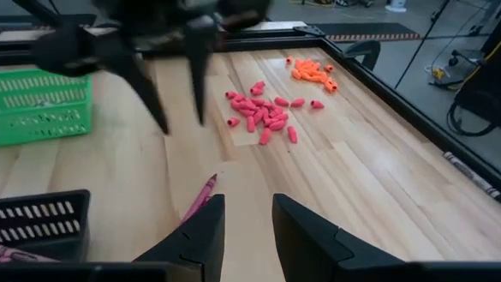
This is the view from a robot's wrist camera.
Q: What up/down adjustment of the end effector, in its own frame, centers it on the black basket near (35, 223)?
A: Down by 3.6 in
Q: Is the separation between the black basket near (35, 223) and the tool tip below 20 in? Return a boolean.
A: True
